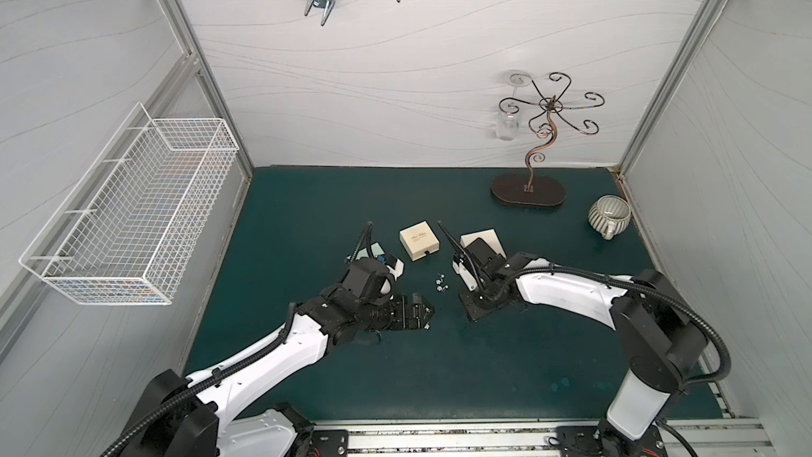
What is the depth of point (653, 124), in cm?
111.8
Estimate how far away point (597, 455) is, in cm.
74.3
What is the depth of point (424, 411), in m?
0.799
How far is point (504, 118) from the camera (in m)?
1.059
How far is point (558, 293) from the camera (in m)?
0.584
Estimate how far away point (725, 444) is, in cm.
78.1
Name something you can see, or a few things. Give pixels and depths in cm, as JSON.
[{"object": "white wire basket", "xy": [171, 177], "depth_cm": 77.2}, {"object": "black metal jewelry stand", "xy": [528, 189], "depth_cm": 116.9}, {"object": "grey ribbed ceramic ornament", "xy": [611, 214], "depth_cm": 111.0}, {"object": "clear glass on stand", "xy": [507, 125], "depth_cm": 106.1}]
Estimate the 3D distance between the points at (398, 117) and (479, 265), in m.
0.591
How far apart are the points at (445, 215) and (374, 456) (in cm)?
59.6
